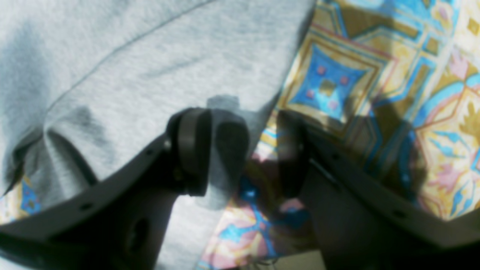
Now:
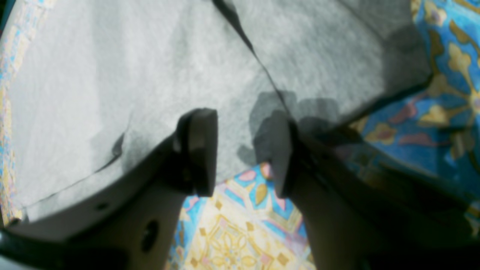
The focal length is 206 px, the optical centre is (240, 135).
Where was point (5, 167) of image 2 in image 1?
out of view
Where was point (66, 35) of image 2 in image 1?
out of view
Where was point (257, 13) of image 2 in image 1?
out of view
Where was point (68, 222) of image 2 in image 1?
on the gripper
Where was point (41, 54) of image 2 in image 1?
out of view
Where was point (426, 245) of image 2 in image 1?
on the gripper
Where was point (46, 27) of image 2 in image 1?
out of view
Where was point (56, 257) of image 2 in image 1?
on the gripper
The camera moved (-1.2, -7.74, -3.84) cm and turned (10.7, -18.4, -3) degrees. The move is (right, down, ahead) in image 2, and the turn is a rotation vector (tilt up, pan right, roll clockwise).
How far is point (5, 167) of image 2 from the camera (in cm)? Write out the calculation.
In image 1: out of view, so can't triangulate
Estimated depth ≈ 50.0 cm
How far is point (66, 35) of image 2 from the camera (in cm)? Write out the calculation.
In image 1: out of view, so can't triangulate
Estimated depth ≈ 33.8 cm
